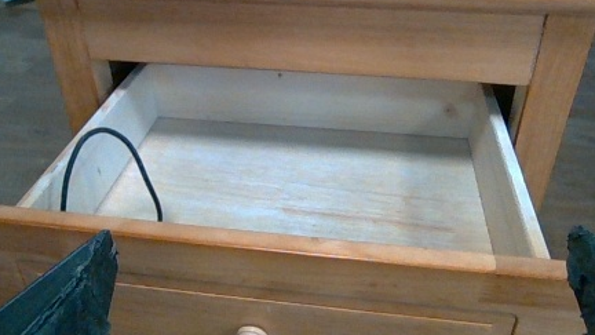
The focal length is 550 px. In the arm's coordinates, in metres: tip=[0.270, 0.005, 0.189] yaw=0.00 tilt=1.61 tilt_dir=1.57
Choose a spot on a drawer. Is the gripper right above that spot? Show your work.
Drawer: pixel (349, 217)
Spot straight below the gripper: below the image
Offset right in the image ≈ 0.037 m
Offset up in the image ≈ 0.296 m
Image right, in the arm's axes = (cos(yaw), sin(yaw)) = (cos(0.00), sin(0.00)) = (1.000, 0.000)
Image up, in the arm's axes = (-sin(yaw), cos(yaw)) = (0.000, 1.000)
Move = offset right × image right + offset up × image up = 0.037 × (1.000, 0.000) + 0.296 × (0.000, 1.000) = (0.037, 0.296) m
Goal = tip + move = (0.270, 0.005) + (0.037, 0.296) = (0.307, 0.301) m
Length of the move = √(0.037² + 0.296²) = 0.298 m
Lined up (within 0.02 m)? 0.298 ≥ 0.02, so no
